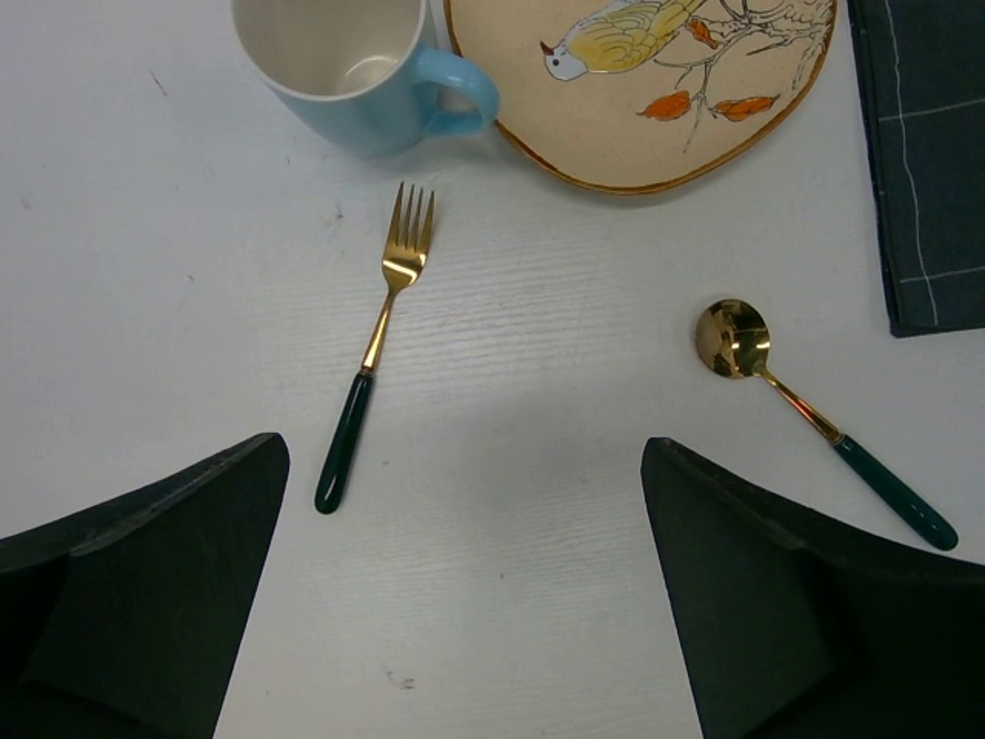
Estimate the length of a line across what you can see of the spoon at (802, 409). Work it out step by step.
Real span: about 18.3 cm
Endpoints: (704, 311), (941, 548)
Span in pixels = sqrt((941 - 704)^2 + (548 - 311)^2) = 335 px
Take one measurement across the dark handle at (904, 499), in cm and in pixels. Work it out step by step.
Real span: about 8.2 cm
Endpoints: (844, 439), (951, 547)
Span in pixels = sqrt((951 - 844)^2 + (547 - 439)^2) = 152 px
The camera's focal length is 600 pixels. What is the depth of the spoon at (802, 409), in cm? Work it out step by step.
Depth = focal length * real span / span in pixels = 600 * 18.3 / 335 = 32.8 cm
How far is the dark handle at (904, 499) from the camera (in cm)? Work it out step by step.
Depth = focal length * real span / span in pixels = 600 * 8.2 / 152 = 32.4 cm
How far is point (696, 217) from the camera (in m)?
0.33
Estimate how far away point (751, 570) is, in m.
0.09
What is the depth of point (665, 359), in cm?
33.4
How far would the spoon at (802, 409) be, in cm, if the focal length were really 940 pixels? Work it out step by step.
Depth = focal length * real span / span in pixels = 940 * 18.3 / 335 = 51.3 cm
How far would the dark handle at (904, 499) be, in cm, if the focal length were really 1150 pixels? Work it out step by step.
Depth = focal length * real span / span in pixels = 1150 * 8.2 / 152 = 62.0 cm
